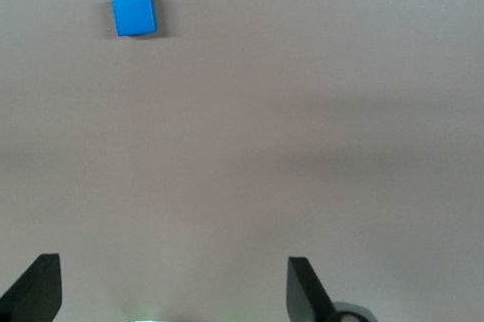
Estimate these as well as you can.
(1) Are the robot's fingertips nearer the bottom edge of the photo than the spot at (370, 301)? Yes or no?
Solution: no
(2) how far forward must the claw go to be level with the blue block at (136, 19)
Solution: 34.5 cm
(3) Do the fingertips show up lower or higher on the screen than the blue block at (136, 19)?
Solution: lower
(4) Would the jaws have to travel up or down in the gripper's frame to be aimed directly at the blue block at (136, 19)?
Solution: up
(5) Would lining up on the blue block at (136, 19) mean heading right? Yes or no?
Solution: no
